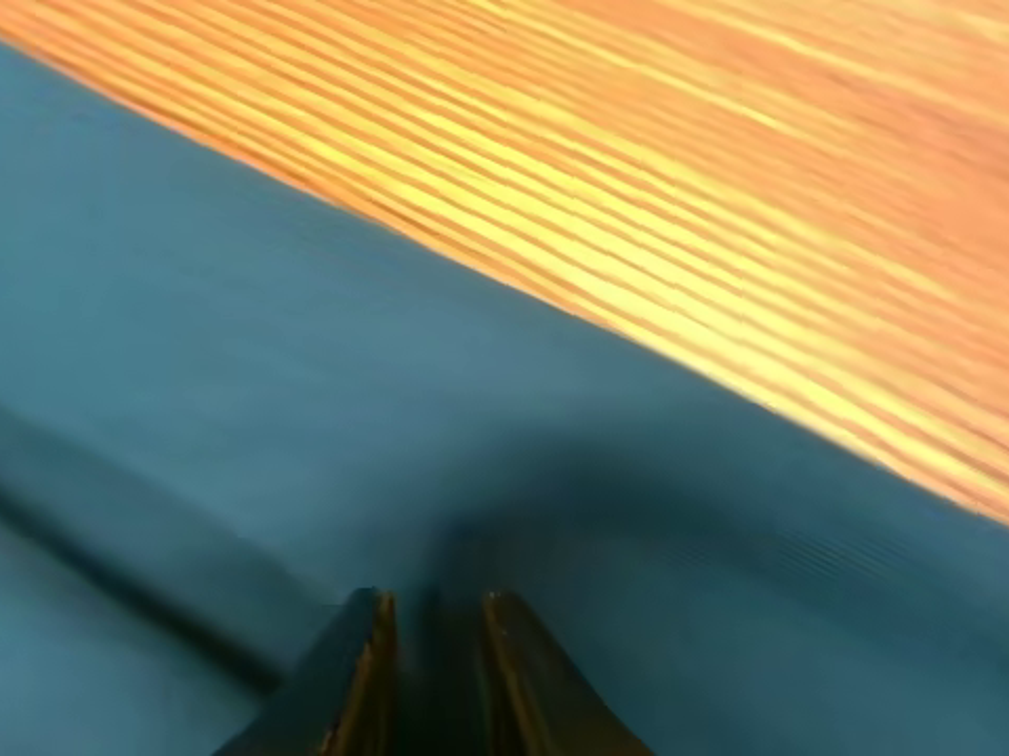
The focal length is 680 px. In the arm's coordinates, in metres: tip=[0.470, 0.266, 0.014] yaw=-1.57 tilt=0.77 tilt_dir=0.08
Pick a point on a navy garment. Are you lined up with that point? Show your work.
Navy garment: pixel (160, 410)
Where the gripper would land if lowered straight down: (440, 623)
Error right in the image ≈ -0.055 m
Error up in the image ≈ 0.038 m
Image right, in the arm's axes = (cos(yaw), sin(yaw)) = (cos(-1.57), sin(-1.57)) = (0.001, -1.000)
Image up, in the arm's axes = (-sin(yaw), cos(yaw)) = (1.000, 0.001)
Move = error right · image right + error up · image up = -0.055 · (0.001, -1.000) + 0.038 · (1.000, 0.001) = (0.038, 0.055) m
New position = tip + move = (0.470, 0.266) + (0.038, 0.055) = (0.508, 0.321) m
Distance to move = √(0.038² + 0.055²) = 0.067 m
Lined up (within 0.02 m)? 0.067 ≥ 0.02, so no
